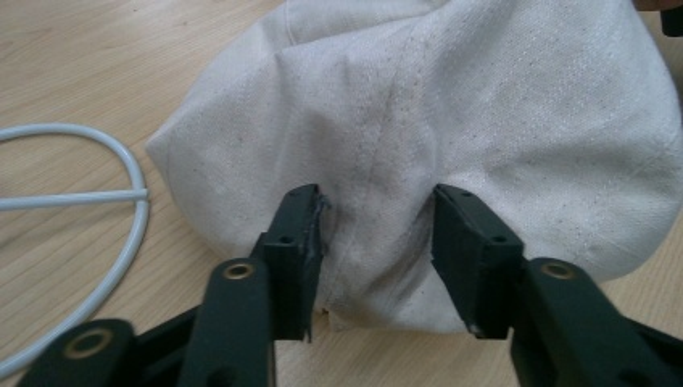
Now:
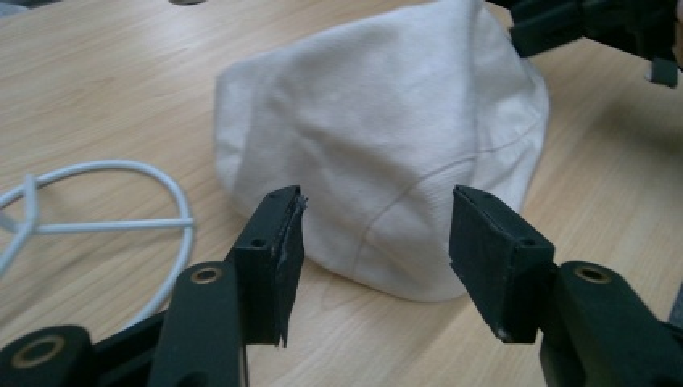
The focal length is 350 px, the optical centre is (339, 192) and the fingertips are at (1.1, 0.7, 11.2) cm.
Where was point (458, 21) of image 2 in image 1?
out of view
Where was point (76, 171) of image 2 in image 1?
[7, 137]
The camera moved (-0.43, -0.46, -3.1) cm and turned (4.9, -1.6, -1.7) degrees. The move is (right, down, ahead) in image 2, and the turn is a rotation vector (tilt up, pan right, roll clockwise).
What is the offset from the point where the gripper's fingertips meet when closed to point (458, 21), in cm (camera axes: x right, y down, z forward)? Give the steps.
In image 1: out of view, so can't triangulate
Depth: about 18.4 cm
Right of the camera = (x - centre x) * depth / focal length = (458 - 339) * 18.4 / 350 = 6.3 cm
Down from the camera = (y - centre y) * depth / focal length = (21 - 192) * 18.4 / 350 = -9.0 cm
From the fingertips = (right, down, depth) - fingertips = (6.3, -9.0, 18.4) - (1.1, 0.7, 11.2) = (5.2, -9.7, 7.2) cm
Between the fingers? no
